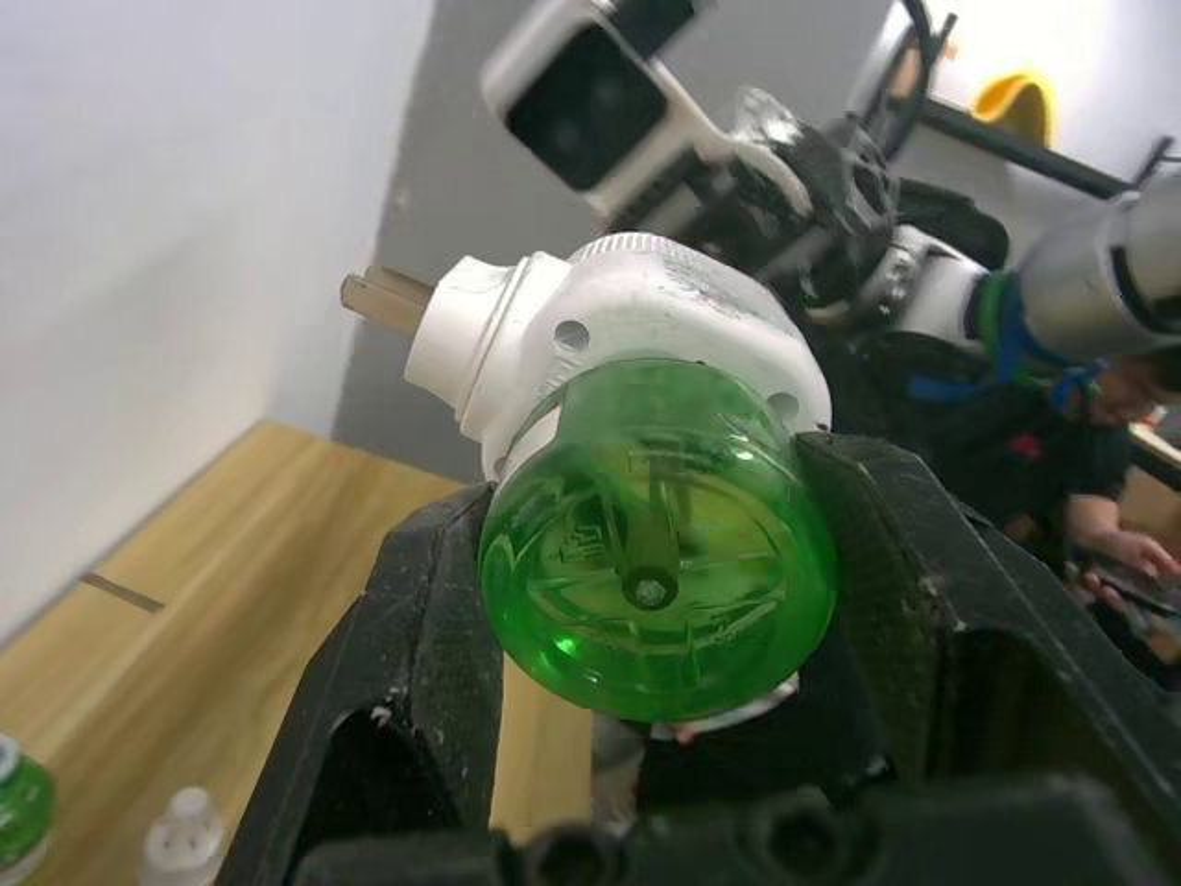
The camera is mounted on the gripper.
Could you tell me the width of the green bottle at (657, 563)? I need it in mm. 41 mm
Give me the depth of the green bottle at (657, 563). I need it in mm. 86 mm
